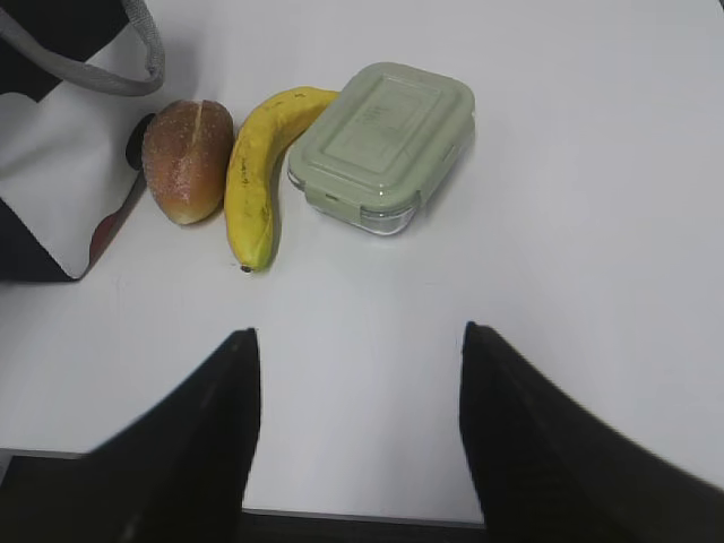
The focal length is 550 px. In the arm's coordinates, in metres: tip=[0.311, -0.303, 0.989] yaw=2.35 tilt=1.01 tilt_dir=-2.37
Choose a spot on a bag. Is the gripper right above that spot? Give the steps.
Bag: pixel (69, 112)
Where the gripper would land: (353, 521)
Offset right in the picture ≈ -0.192 m
Offset up in the picture ≈ 0.251 m
Picture right, in the arm's axes = (cos(yaw), sin(yaw)) = (cos(2.35), sin(2.35)) = (-0.703, 0.711)
Picture up, in the arm's axes = (-sin(yaw), cos(yaw)) = (-0.711, -0.703)
Move = offset right × picture right + offset up × picture up = -0.192 × (-0.703, 0.711) + 0.251 × (-0.711, -0.703) = (-0.043, -0.313) m
New position = tip + move = (0.311, -0.303) + (-0.043, -0.313) = (0.268, -0.616) m
Length of the move = √((-0.043)² + (-0.313)²) = 0.316 m
Lined up (within 0.02 m)? 0.316 ≥ 0.02, so no
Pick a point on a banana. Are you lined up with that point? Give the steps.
Banana: pixel (287, 113)
Where the gripper would land: (353, 521)
Offset right in the picture ≈ -0.051 m
Offset up in the picture ≈ 0.307 m
Picture right, in the arm's axes = (cos(yaw), sin(yaw)) = (cos(2.35), sin(2.35)) = (-0.703, 0.711)
Picture up, in the arm's axes = (-sin(yaw), cos(yaw)) = (-0.711, -0.703)
Move = offset right × picture right + offset up × picture up = -0.051 × (-0.703, 0.711) + 0.307 × (-0.711, -0.703) = (-0.182, -0.252) m
New position = tip + move = (0.311, -0.303) + (-0.182, -0.252) = (0.129, -0.555) m
Length of the move = √((-0.182)² + (-0.252)²) = 0.311 m
Lined up (within 0.02 m)? 0.311 ≥ 0.02, so no
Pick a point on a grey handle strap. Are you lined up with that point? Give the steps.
Grey handle strap: pixel (86, 76)
Where the gripper would land: (353, 521)
Offset right in the picture ≈ -0.173 m
Offset up in the picture ≈ 0.255 m
Picture right, in the arm's axes = (cos(yaw), sin(yaw)) = (cos(2.35), sin(2.35)) = (-0.703, 0.711)
Picture up, in the arm's axes = (-sin(yaw), cos(yaw)) = (-0.711, -0.703)
Move = offset right × picture right + offset up × picture up = -0.173 × (-0.703, 0.711) + 0.255 × (-0.711, -0.703) = (-0.060, -0.302) m
New position = tip + move = (0.311, -0.303) + (-0.060, -0.302) = (0.251, -0.605) m
Length of the move = √((-0.060)² + (-0.302)²) = 0.308 m
Lined up (within 0.02 m)? 0.308 ≥ 0.02, so no
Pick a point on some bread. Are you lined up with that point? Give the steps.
Bread: pixel (189, 136)
Where the gripper would land: (353, 521)
Offset right in the picture ≈ -0.120 m
Offset up in the picture ≈ 0.258 m
Picture right, in the arm's axes = (cos(yaw), sin(yaw)) = (cos(2.35), sin(2.35)) = (-0.703, 0.711)
Picture up, in the arm's axes = (-sin(yaw), cos(yaw)) = (-0.711, -0.703)
Move = offset right × picture right + offset up × picture up = -0.120 × (-0.703, 0.711) + 0.258 × (-0.711, -0.703) = (-0.099, -0.267) m
New position = tip + move = (0.311, -0.303) + (-0.099, -0.267) = (0.212, -0.570) m
Length of the move = √((-0.099)² + (-0.267)²) = 0.285 m
Lined up (within 0.02 m)? 0.285 ≥ 0.02, so no
